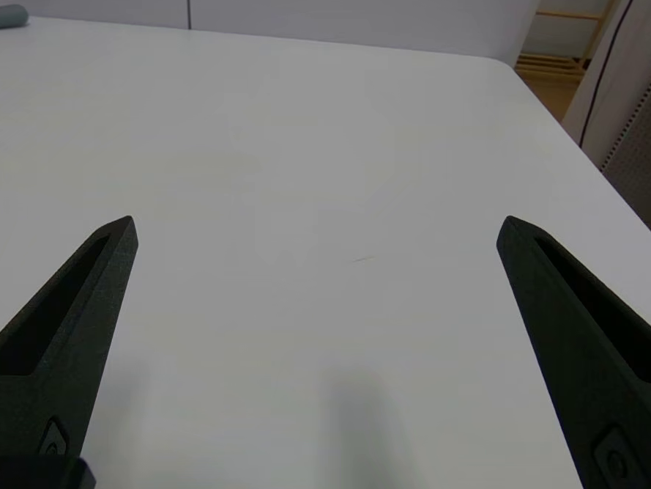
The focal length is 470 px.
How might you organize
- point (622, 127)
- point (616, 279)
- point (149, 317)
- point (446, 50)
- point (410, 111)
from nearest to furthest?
point (149, 317) < point (616, 279) < point (410, 111) < point (446, 50) < point (622, 127)

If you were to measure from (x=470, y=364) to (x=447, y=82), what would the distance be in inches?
15.81

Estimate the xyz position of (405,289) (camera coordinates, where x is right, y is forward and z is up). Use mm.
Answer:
(43, 267, -25)

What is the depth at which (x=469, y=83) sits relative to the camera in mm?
552

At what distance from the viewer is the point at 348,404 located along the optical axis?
0.204 m

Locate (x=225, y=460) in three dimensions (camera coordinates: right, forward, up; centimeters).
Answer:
(-3.9, 17.6, -8.3)

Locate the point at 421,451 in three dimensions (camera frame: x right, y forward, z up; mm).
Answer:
(38, 193, -83)

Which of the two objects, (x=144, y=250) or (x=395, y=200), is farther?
(x=395, y=200)

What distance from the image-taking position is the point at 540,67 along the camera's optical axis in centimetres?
258.4

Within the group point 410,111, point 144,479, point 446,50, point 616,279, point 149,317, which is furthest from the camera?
point 446,50

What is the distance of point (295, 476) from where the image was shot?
0.176 m

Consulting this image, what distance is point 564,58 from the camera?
2580mm

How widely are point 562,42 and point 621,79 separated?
59.93 inches

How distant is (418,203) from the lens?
339mm

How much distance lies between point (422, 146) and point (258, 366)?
0.872ft

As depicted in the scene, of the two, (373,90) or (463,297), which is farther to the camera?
(373,90)

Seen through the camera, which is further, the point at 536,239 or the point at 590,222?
the point at 590,222

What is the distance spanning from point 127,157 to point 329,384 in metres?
0.235

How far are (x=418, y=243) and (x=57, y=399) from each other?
25.0cm

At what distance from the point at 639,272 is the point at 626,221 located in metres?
0.060

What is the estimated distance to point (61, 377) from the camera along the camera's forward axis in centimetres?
7.8

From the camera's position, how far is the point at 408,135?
1.391 ft

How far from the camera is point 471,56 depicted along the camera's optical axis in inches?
24.78
